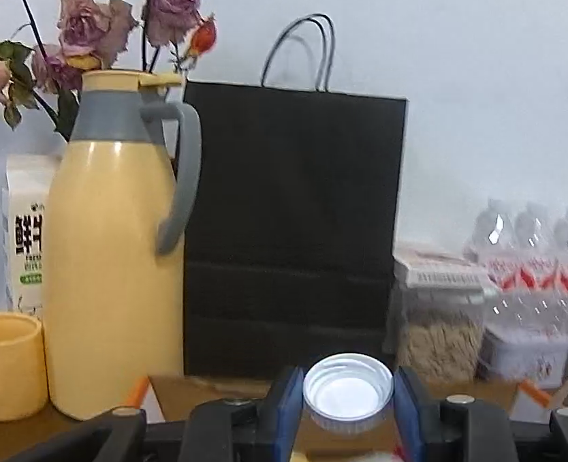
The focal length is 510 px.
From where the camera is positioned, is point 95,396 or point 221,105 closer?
point 95,396

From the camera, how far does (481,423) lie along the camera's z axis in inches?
3.46

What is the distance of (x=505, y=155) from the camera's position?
2.159 feet

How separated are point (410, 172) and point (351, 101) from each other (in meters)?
0.167

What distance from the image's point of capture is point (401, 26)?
2.083 feet

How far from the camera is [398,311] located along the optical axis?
581 mm

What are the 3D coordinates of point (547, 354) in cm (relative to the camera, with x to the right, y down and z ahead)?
(32.2, 15.2, 55.4)

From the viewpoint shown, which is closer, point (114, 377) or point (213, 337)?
point (114, 377)

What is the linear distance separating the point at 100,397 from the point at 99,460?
1.246ft

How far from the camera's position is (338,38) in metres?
0.638

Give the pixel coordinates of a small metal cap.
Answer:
(348,393)

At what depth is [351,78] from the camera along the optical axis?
646 millimetres

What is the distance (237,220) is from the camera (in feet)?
1.841

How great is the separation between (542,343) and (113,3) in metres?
0.614

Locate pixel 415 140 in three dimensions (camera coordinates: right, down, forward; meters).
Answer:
(0.173, -0.122, 0.656)

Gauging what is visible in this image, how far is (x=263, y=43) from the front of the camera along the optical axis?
637 millimetres

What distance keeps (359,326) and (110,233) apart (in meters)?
0.298

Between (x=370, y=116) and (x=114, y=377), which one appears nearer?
(x=114, y=377)
